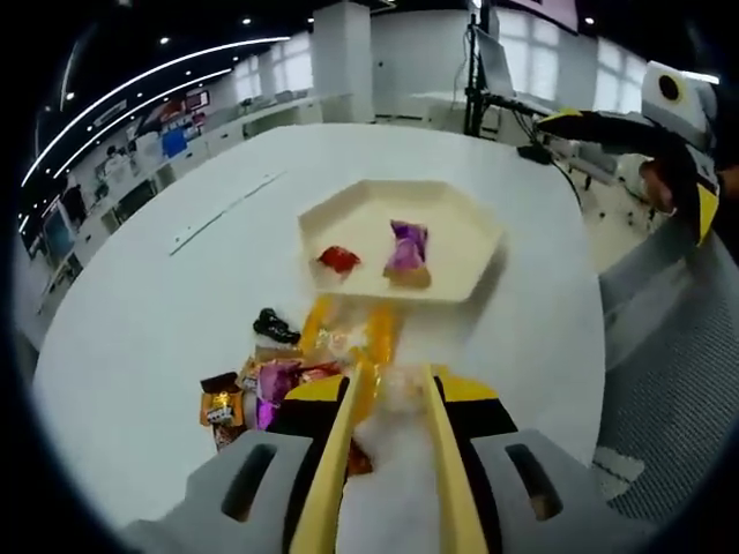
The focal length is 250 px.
Can you tell me whether point (x=383, y=97) or point (x=298, y=104) is closer to the camera? -> point (x=298, y=104)
How much distance separates the camera from point (x=291, y=106)? -> ~2.22 m
what is distance of point (x=328, y=302) to the camera -> ~0.19 m
